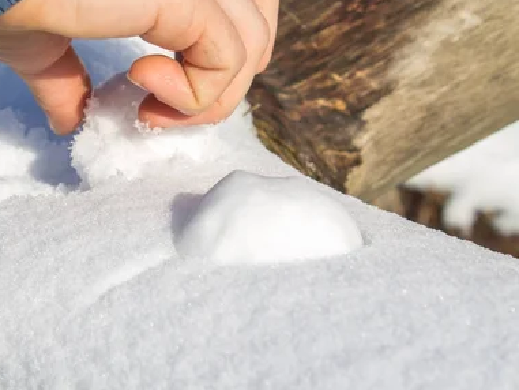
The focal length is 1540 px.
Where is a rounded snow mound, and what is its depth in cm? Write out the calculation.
Pixel: (267, 222)
Endpoints: (187, 222), (356, 224)
Apparent span = √((356 - 187)² + (224 - 222)²) = 169 px
True span ≈ 6.5 cm
Depth = focal length · true span / apparent span = 1540 · 6.5 / 169 = 59.2 cm
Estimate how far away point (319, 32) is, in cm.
82.8
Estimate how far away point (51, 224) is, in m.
0.646
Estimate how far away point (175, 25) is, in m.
0.626
